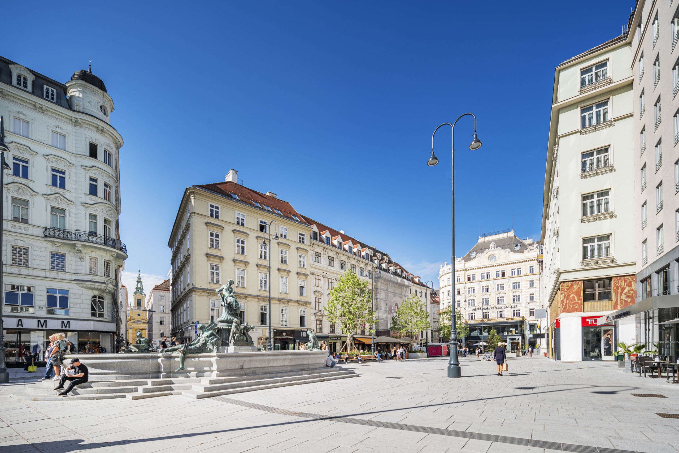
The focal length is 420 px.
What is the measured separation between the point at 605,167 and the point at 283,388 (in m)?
26.6

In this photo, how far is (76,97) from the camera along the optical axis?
108 feet

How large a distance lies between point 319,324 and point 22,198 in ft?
107

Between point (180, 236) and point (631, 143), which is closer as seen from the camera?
point (631, 143)

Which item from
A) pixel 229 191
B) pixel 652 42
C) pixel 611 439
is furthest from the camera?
pixel 229 191

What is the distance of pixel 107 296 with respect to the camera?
1316 inches

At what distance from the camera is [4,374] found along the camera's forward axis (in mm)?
17047

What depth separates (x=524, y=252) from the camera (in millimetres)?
76062

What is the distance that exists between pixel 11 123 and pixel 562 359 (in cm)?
4301

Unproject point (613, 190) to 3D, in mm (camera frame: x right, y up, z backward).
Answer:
(18610, 2431, -28250)

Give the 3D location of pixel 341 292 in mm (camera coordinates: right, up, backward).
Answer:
(247, -7275, -45656)

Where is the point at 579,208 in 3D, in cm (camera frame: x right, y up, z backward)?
(1738, 132, -3008)

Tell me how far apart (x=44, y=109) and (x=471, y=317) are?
72703mm

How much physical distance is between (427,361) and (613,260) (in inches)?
714

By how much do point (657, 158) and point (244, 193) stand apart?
123ft

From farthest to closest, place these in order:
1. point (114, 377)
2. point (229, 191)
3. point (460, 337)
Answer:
1. point (460, 337)
2. point (229, 191)
3. point (114, 377)

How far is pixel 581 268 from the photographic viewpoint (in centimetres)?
2953

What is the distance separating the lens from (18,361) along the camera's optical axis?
2784cm

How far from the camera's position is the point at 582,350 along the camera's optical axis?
2969cm

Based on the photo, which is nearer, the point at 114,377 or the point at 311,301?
the point at 114,377

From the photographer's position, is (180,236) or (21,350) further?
(180,236)

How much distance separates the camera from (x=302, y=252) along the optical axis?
50531 mm

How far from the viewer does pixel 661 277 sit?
21.8 meters
